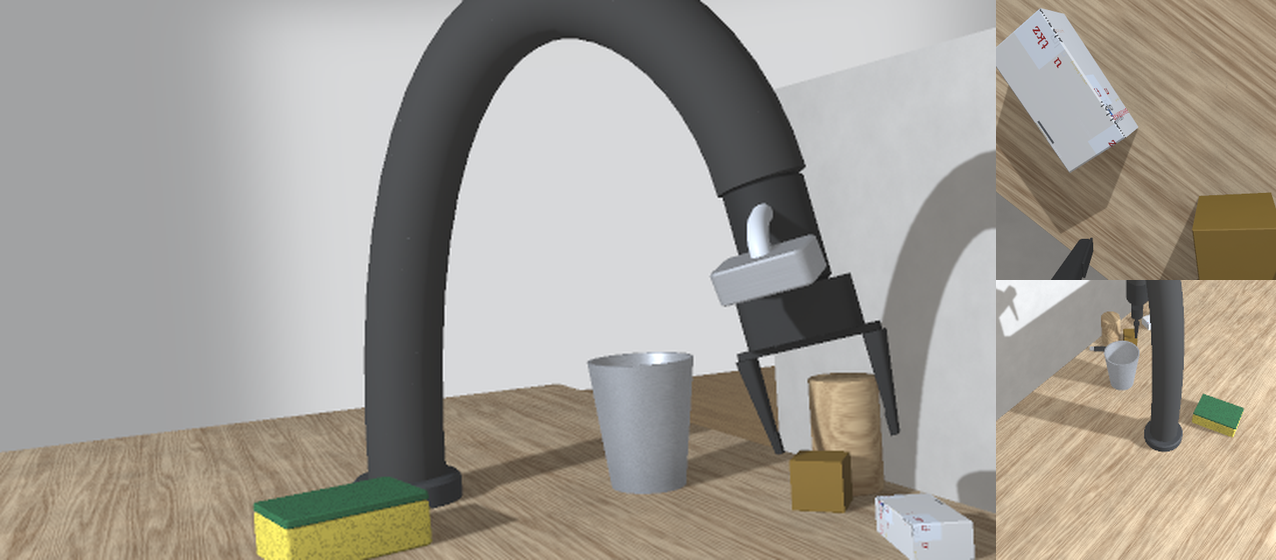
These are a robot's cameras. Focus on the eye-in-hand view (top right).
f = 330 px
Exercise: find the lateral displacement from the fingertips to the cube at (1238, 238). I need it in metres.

Around 0.019 m to the right.

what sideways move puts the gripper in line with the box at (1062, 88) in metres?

My estimate is 0.057 m to the left.

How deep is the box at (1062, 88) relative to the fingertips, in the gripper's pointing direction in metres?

Around 0.038 m forward.

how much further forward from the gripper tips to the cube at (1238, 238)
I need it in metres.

I'd say 0.009 m.

